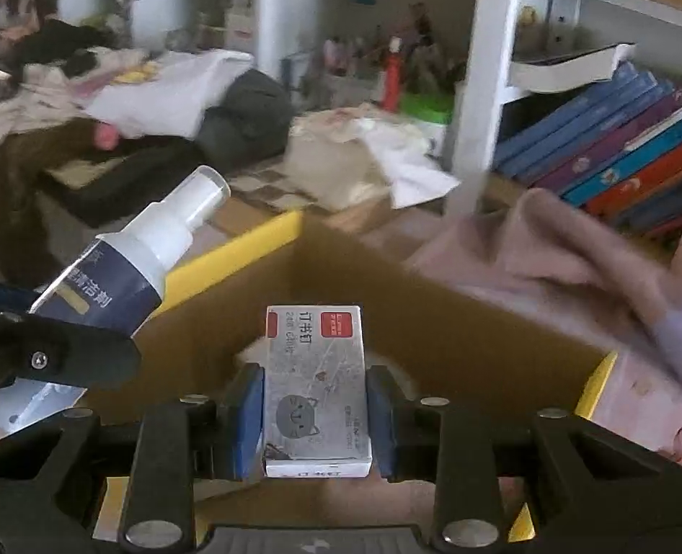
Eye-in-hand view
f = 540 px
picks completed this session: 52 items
1. What's the as-the-crow-flies distance from the staple box at pixel x=317, y=390 to the spot at pixel x=373, y=444?
Around 2.5cm
2. Work out whether the staple box at pixel x=317, y=390 or the spot at pixel x=605, y=424 is the more distant one.
The spot at pixel x=605, y=424
3. Which is more close to camera, the spot at pixel x=78, y=320 or the spot at pixel x=24, y=174?
The spot at pixel x=78, y=320
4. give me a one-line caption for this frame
A gripper holds a small box with a cat face on it above an open yellow-edged bin.
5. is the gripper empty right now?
no, it's holding something
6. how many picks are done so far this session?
52 items
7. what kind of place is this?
a cluttered room with shelves
